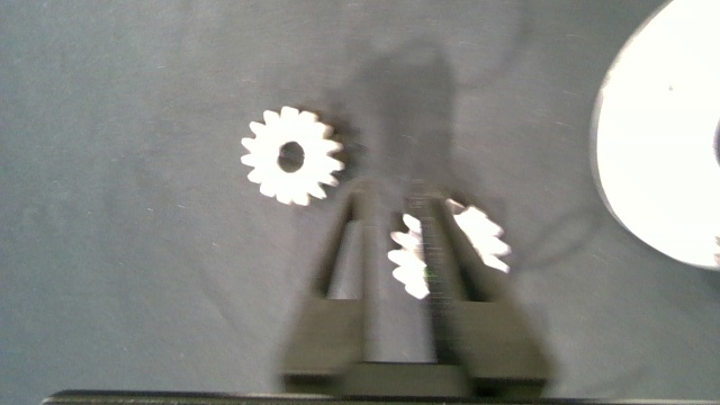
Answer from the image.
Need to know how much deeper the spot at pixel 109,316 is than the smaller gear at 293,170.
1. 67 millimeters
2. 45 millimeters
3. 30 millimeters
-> 2. 45 millimeters
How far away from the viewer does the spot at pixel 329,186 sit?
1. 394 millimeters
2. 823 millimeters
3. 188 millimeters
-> 3. 188 millimeters
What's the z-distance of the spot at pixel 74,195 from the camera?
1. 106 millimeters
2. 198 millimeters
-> 2. 198 millimeters
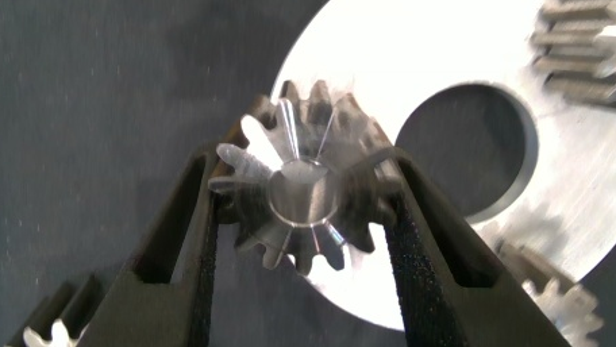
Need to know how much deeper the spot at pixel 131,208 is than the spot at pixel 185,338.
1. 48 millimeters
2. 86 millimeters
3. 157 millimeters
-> 2. 86 millimeters
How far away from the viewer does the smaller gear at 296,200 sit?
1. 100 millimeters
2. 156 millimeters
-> 1. 100 millimeters
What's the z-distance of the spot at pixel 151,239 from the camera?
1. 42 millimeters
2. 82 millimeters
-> 2. 82 millimeters
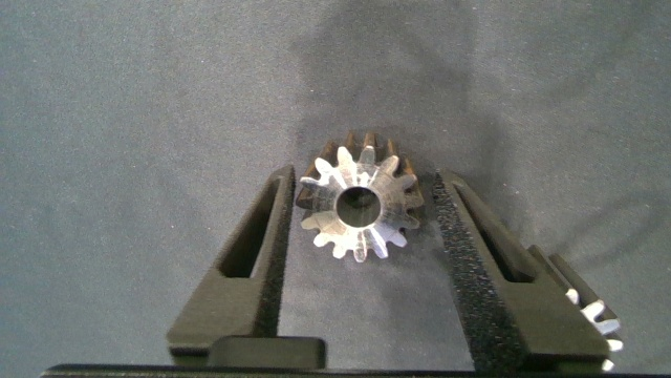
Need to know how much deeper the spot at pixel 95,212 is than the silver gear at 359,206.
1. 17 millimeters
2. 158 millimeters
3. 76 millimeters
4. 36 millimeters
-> 4. 36 millimeters
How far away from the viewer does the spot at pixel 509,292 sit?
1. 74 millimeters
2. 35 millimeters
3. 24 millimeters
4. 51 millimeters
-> 1. 74 millimeters
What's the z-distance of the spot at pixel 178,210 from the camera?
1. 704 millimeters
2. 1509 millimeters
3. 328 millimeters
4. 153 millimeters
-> 4. 153 millimeters
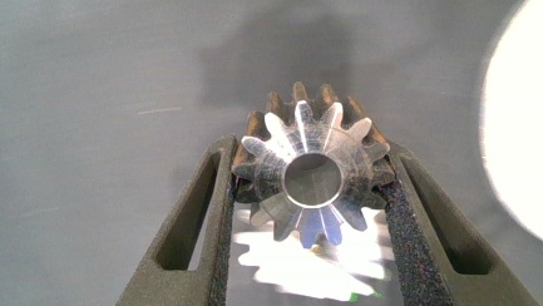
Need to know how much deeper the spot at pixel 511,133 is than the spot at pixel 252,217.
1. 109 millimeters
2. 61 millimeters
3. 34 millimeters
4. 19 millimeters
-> 2. 61 millimeters
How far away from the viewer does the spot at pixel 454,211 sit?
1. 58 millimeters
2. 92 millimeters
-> 2. 92 millimeters
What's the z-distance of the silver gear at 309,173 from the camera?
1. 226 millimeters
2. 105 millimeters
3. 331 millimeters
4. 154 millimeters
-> 2. 105 millimeters
